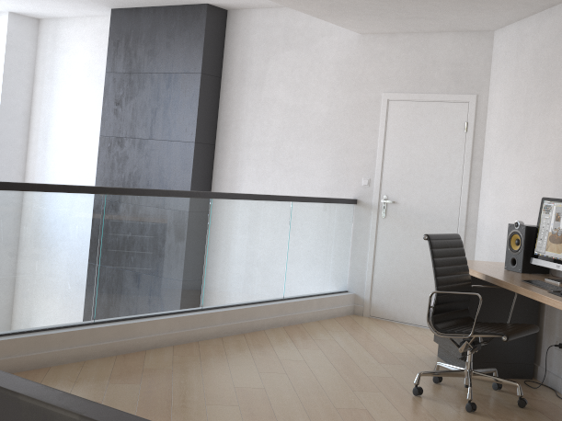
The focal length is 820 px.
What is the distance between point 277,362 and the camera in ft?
18.5

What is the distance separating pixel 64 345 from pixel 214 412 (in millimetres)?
1279

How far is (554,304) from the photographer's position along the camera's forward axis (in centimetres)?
426

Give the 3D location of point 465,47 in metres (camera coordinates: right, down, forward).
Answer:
(1.65, -1.46, 7.14)

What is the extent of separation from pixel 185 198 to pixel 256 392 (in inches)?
68.5

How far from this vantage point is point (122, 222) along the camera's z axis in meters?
5.59

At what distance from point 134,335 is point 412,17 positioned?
3426mm

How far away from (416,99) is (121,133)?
11.8 feet

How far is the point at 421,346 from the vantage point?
21.5ft

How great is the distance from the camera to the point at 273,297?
697 cm

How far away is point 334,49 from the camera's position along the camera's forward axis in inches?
315

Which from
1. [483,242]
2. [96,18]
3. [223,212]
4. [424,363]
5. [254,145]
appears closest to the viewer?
[424,363]

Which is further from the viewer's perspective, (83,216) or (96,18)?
(96,18)

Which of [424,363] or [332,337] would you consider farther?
[332,337]

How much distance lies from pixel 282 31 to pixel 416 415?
491 cm

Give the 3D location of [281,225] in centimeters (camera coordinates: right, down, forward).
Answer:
(0, 13, 695)

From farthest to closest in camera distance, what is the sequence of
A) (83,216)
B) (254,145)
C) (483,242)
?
(254,145)
(483,242)
(83,216)

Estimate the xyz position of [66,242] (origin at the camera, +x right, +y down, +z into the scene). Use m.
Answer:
(-1.33, 0.19, 5.25)

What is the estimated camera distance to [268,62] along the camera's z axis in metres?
8.52

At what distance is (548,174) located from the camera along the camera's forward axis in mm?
5726

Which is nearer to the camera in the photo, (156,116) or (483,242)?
(483,242)

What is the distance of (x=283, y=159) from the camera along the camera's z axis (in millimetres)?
8375

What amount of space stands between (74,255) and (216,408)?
58.4 inches
